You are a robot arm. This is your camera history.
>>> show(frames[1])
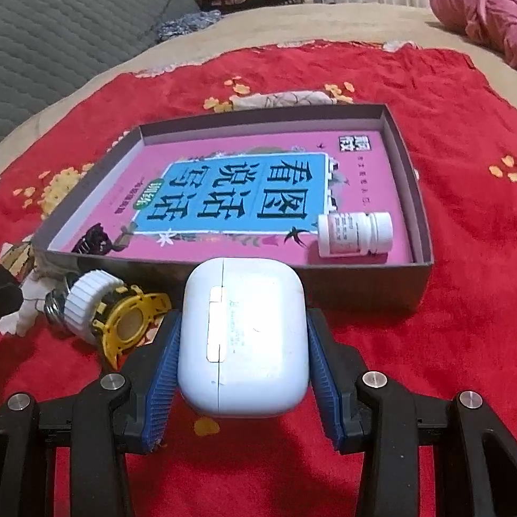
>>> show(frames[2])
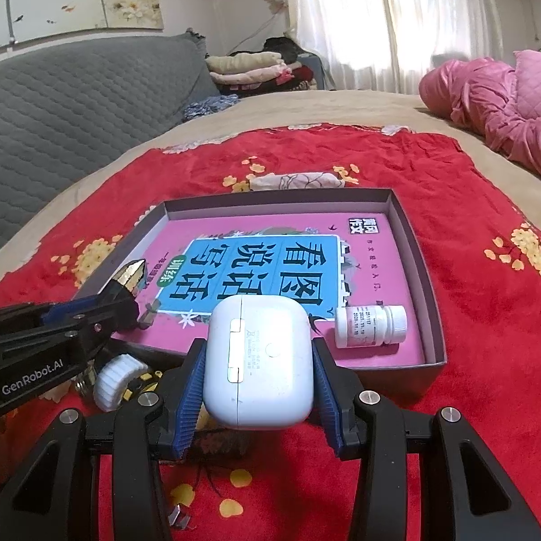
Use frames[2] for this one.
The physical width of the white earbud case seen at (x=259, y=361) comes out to 4 cm.
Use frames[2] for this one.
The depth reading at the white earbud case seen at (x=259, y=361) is 10 cm.
